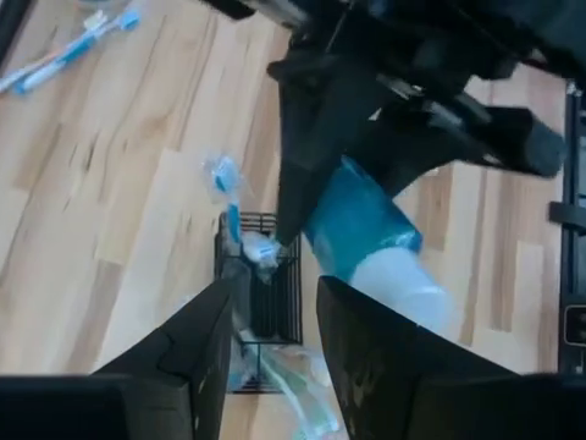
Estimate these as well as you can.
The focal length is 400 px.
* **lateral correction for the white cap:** right
